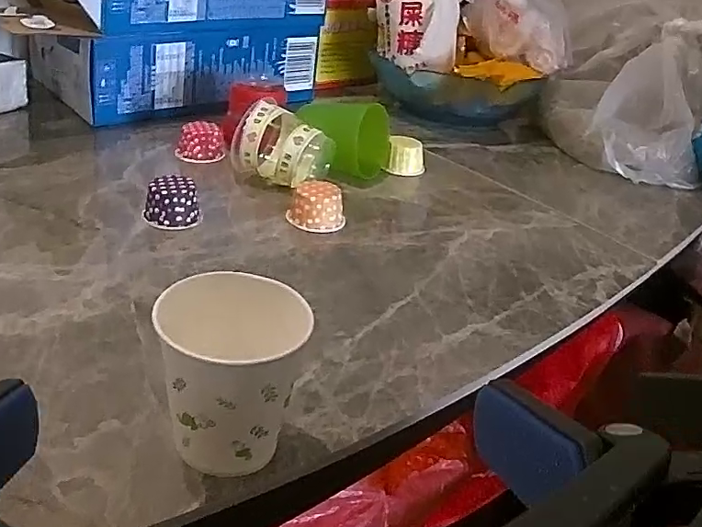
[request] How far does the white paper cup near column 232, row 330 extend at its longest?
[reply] approximately 96 millimetres
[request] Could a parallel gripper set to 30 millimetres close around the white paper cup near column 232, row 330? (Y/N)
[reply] N
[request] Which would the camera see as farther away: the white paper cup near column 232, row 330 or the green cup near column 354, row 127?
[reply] the green cup
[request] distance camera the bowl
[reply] approximately 793 millimetres
